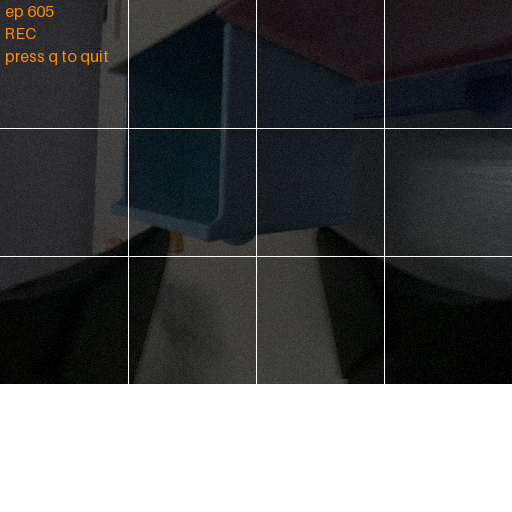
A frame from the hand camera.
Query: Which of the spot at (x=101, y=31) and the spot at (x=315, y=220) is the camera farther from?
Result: The spot at (x=101, y=31).
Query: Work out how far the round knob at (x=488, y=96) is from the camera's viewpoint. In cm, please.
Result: Approximately 12.8 cm.
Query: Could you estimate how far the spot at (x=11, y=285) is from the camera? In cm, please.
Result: Approximately 64.2 cm.
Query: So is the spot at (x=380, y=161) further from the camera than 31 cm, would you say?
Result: Nope.
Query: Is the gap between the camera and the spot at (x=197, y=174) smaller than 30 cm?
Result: Yep.
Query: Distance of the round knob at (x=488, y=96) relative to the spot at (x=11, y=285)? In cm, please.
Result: Approximately 82.4 cm.
